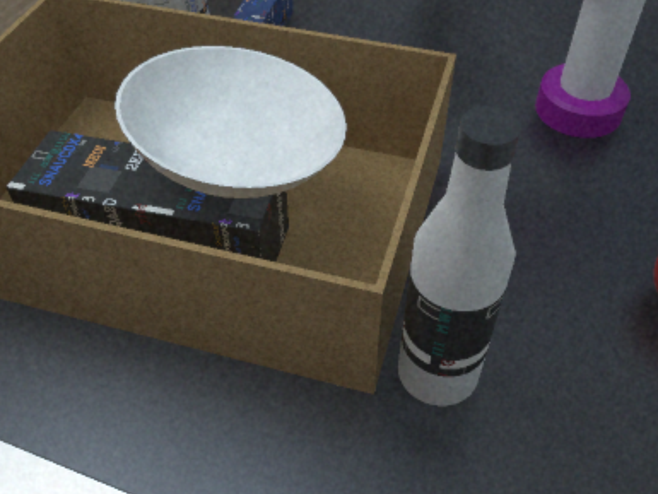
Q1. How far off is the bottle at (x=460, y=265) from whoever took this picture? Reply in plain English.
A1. Somewhere near 39.5 centimetres.

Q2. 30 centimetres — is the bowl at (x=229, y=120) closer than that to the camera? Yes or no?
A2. No

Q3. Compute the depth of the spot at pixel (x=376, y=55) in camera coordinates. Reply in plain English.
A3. The spot at pixel (x=376, y=55) sits about 60.1 centimetres away.

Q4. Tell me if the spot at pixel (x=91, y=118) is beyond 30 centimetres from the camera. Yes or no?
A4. Yes

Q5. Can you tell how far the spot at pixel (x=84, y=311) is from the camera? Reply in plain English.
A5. That's 54.5 centimetres.

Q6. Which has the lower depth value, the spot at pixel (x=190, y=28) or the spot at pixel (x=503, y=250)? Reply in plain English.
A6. The spot at pixel (x=503, y=250) is the nearer one.

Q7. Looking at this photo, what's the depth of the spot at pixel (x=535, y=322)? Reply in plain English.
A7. Estimated at 55.2 centimetres.

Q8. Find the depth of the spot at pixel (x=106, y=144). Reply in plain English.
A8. Roughly 58.1 centimetres.

